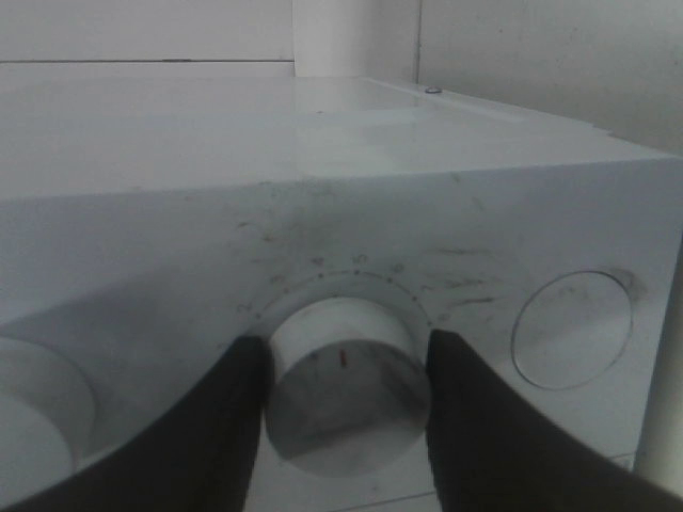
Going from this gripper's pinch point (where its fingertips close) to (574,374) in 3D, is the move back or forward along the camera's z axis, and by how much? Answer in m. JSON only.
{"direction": "forward", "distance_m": 0.026}

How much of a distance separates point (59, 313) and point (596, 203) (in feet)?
0.405

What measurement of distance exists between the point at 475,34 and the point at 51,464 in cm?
26.3

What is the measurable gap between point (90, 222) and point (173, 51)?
80.9 cm

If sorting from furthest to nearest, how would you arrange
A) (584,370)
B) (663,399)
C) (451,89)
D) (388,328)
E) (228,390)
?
(451,89) → (663,399) → (584,370) → (388,328) → (228,390)

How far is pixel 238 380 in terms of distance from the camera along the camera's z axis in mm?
95

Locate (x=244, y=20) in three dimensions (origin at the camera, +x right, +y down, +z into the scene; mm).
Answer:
(-152, -339, 848)

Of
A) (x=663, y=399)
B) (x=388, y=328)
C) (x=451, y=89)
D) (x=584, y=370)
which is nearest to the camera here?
(x=388, y=328)

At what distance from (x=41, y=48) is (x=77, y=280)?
0.823 metres

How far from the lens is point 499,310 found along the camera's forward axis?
0.134 m

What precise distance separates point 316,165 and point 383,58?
339 mm

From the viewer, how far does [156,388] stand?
0.121 m

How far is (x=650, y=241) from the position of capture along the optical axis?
137 mm

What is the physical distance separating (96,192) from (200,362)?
43 mm

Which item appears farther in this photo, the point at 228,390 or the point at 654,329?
the point at 654,329

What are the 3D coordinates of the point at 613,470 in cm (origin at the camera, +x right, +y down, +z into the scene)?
(3.5, 3.0, 6.9)

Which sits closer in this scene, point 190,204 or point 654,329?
point 190,204

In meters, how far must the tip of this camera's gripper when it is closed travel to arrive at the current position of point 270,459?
0.033

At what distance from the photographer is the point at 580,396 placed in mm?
149

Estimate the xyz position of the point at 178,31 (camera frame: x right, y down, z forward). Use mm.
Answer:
(-250, -314, 828)

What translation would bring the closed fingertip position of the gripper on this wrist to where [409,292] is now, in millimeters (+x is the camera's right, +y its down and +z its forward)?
(16, -18, 6)

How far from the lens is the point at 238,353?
0.342 ft

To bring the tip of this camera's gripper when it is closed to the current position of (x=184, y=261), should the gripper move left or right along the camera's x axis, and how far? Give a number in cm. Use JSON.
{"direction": "left", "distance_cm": 3.3}

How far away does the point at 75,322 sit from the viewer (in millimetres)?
112

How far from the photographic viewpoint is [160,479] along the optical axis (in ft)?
0.215

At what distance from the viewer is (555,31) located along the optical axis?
0.700ft
